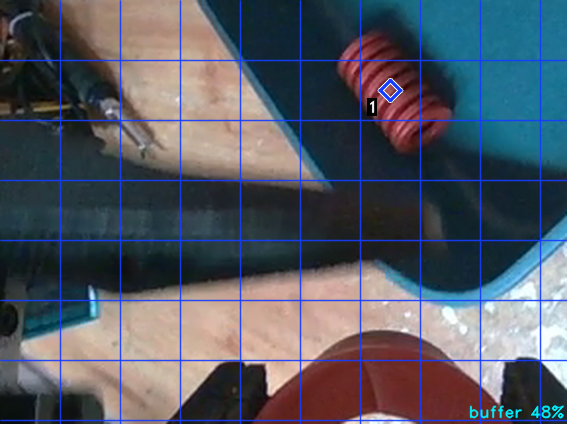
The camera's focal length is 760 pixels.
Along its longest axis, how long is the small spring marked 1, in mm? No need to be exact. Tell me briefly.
The estimate for the length of the small spring marked 1 is 59 mm.

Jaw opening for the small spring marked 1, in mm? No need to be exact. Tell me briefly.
The estimated width of the small spring marked 1 is 29 mm.

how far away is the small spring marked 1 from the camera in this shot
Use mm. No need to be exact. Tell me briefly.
The small spring marked 1 appears at a camera distance of 336 mm.

